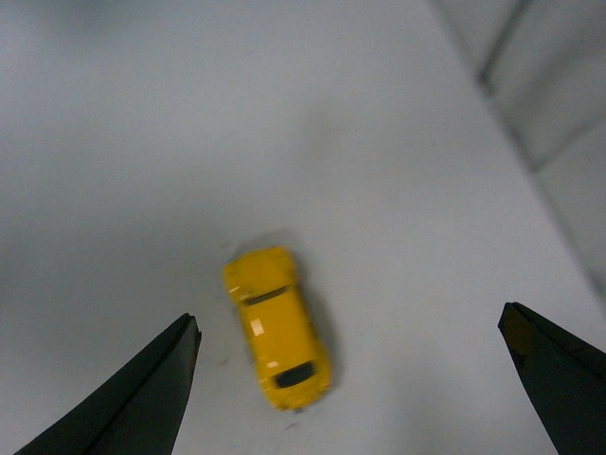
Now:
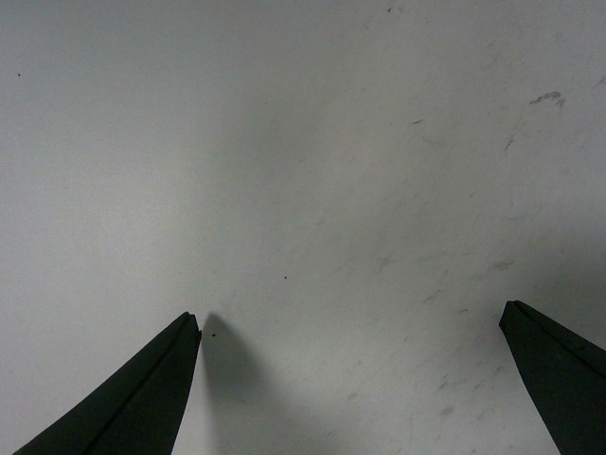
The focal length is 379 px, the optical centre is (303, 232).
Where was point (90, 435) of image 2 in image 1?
on the gripper
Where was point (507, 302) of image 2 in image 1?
on the gripper
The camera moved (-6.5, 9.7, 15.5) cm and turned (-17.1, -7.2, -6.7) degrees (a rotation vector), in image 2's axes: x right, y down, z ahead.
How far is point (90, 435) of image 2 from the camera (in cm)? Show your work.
Same point in image 1: it moves with the camera, so can't triangulate
Estimated depth ≈ 6.0 cm
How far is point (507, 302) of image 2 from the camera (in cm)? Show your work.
Same point in image 1: it moves with the camera, so can't triangulate
Estimated depth ≈ 9.7 cm
